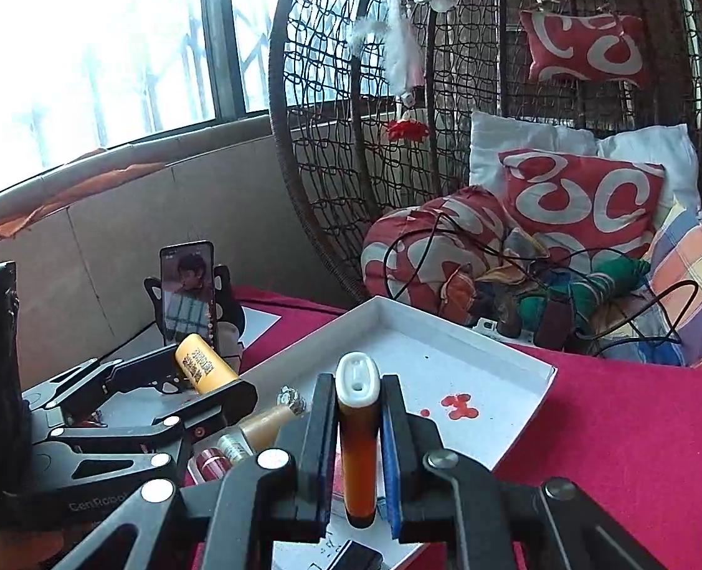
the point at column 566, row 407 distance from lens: 32.7 centimeters
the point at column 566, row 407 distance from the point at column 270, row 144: 70.5 centimeters
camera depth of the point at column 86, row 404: 17.4 centimeters
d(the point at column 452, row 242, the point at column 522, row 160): 33.8 centimeters
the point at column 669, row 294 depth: 43.6 centimeters
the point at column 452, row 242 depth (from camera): 56.2 centimeters
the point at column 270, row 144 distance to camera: 74.9 centimeters
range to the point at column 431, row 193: 82.1 centimeters
